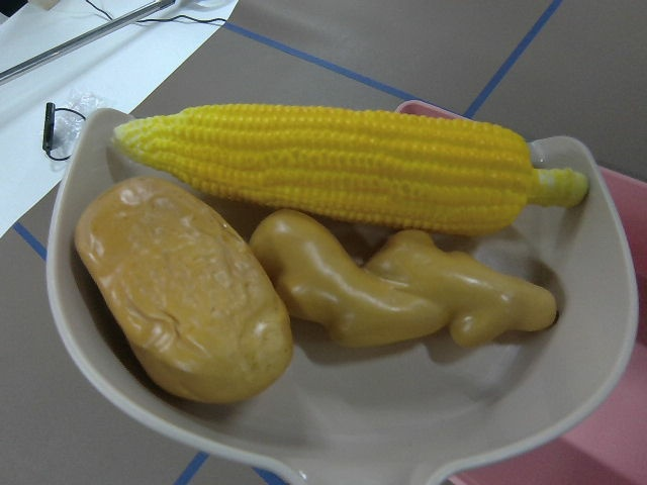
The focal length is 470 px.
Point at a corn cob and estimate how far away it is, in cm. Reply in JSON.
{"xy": [398, 171], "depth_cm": 17.2}
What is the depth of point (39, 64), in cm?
88.5
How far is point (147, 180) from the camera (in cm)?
16.3
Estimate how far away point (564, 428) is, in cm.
15.3
